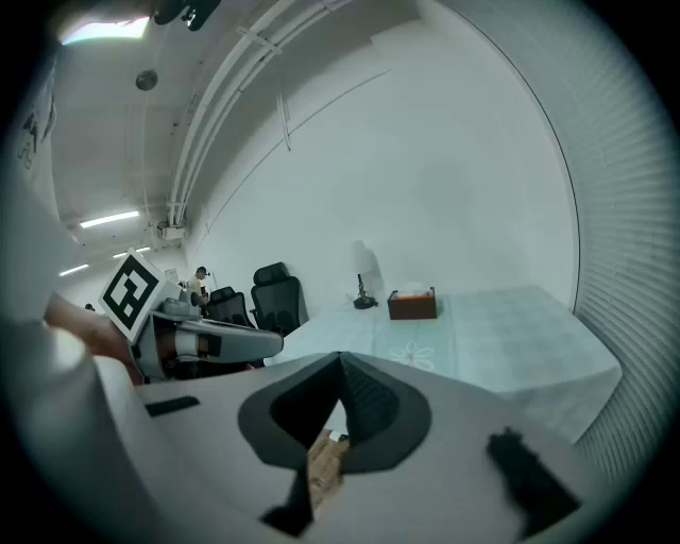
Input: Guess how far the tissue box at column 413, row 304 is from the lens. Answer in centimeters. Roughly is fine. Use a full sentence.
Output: The photo places the tissue box at column 413, row 304 at a depth of 62 cm.
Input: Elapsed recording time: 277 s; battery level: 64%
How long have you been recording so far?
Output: 277 s
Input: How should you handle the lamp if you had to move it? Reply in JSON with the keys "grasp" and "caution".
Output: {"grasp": "hold it by the stem or base", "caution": "keep it upright and avoid squeezing the shade"}
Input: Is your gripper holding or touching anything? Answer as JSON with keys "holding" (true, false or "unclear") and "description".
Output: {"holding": "unclear", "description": "A brownish, patterned thing shows in the gap between the jaws, but it's hard to tell whether they are touching it."}
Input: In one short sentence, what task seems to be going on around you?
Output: A hand-held gripper is being used near a cloth-covered table, but the exact task isn't clear from this photo.
